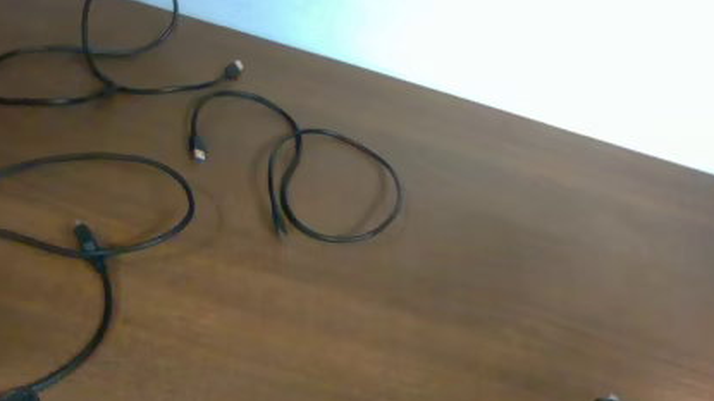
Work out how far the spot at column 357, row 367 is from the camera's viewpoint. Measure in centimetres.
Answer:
45.1 cm
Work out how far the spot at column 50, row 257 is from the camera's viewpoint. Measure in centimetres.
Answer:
44.4 cm
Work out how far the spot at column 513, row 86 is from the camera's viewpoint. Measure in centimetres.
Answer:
82.5 cm
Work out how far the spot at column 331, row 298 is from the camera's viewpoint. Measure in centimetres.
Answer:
49.7 cm
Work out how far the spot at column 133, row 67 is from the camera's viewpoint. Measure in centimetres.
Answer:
66.9 cm
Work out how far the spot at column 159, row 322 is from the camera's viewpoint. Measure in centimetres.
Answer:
42.9 cm
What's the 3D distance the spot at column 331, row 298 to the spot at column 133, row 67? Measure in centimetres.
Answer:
39.1 cm
